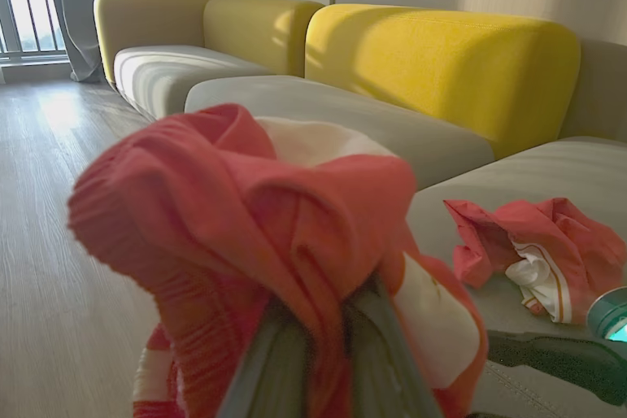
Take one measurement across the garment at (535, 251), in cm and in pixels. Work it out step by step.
True size ~ 12.7 cm
Edge pixels: (535, 204), (537, 314)
Size in the image = sqrt((537 - 535)**2 + (314 - 204)**2) = 110 px
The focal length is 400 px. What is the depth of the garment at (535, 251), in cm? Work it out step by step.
Distance = focal length * true size / size in the image = 400 * 12.7 / 110 = 46.2 cm
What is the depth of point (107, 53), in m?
2.49
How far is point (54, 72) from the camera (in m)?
2.96
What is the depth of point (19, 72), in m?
2.84
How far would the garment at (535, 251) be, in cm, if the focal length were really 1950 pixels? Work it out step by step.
Distance = focal length * true size / size in the image = 1950 * 12.7 / 110 = 225.1 cm
